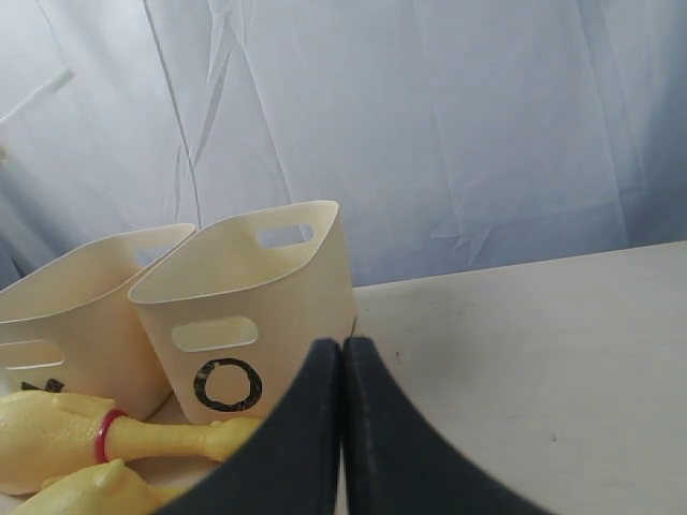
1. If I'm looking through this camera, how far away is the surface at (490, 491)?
2.5 inches
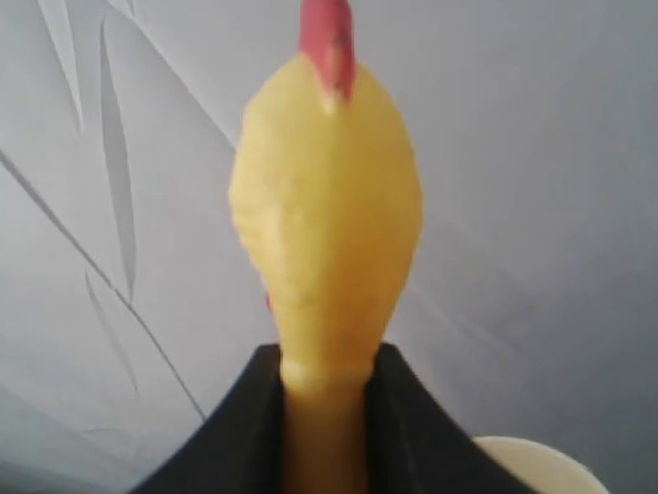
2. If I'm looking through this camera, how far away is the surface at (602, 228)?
15.0 inches
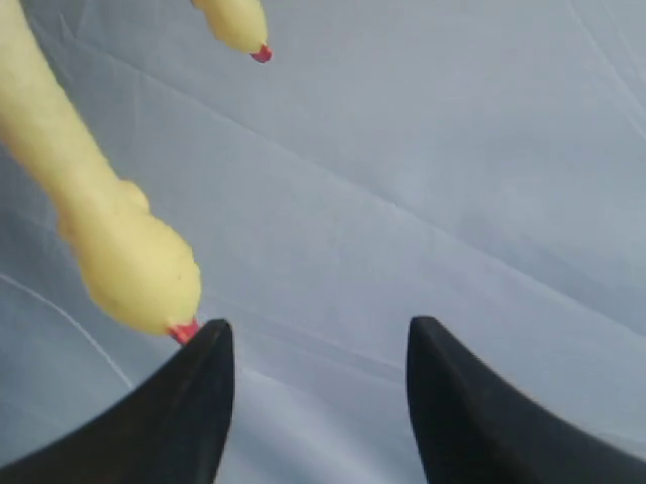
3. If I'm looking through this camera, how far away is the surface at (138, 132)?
20.2 inches
